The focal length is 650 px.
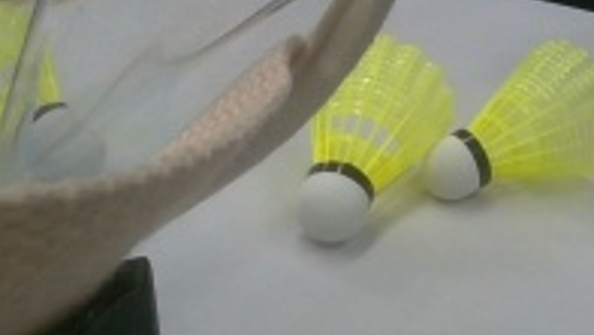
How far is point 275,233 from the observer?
249 millimetres

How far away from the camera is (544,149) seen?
263 millimetres

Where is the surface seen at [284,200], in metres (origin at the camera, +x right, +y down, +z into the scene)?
(-0.004, 0.014, 0.269)

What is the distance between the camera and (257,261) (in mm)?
234

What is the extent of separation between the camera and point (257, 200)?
10.61 inches

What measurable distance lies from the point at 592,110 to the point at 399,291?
0.379 ft

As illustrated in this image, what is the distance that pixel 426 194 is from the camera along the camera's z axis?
27.6cm

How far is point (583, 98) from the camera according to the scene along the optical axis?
0.259 metres

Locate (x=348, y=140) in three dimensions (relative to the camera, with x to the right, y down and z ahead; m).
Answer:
(0.020, -0.010, 0.249)

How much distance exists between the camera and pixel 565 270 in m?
0.231

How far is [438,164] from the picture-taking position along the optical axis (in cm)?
26.4

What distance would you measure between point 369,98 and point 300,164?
0.055m

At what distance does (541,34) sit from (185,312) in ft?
1.266

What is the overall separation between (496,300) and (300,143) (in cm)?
13.0

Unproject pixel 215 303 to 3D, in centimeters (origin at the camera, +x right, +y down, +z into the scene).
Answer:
(-2.6, 4.4, 21.5)

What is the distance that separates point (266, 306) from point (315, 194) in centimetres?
4.5

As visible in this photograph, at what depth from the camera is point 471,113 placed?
0.357m
